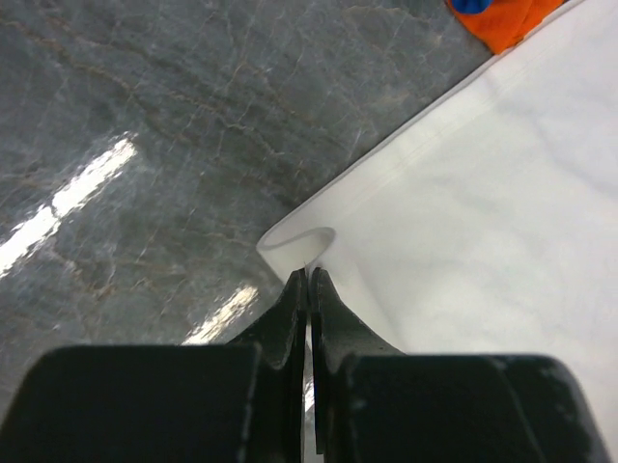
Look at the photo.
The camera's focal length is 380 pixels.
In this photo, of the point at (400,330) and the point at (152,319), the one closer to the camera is the point at (152,319).
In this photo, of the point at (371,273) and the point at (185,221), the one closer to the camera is the point at (185,221).
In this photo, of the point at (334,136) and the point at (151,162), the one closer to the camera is the point at (151,162).
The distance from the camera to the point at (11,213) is 166 mm.
